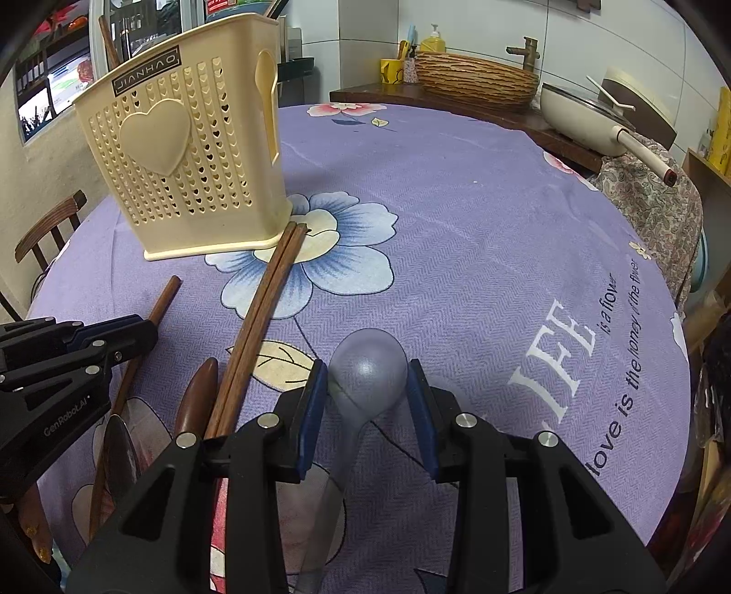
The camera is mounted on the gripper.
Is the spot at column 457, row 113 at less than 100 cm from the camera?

yes

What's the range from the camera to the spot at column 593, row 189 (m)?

0.287 m

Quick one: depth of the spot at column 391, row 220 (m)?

0.208 m

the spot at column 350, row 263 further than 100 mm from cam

yes

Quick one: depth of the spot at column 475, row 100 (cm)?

57.3 cm

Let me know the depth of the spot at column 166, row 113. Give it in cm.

10.3 cm

